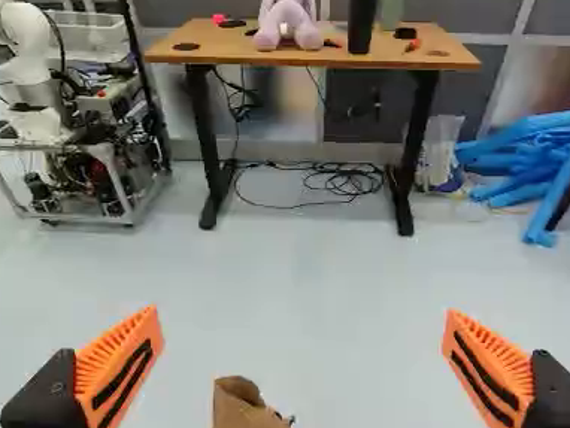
Input: what's the gap in depth from the purple plush toy at (x=288, y=15) to point (x=317, y=234)
Output: 1.2 ft.
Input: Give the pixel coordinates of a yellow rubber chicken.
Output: No yellow rubber chicken visible.
Input: Find the floor. Give the pixel, then the depth in feet.
Output: (x=288, y=273), 4.5 ft
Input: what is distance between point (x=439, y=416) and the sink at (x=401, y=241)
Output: No sink in view.
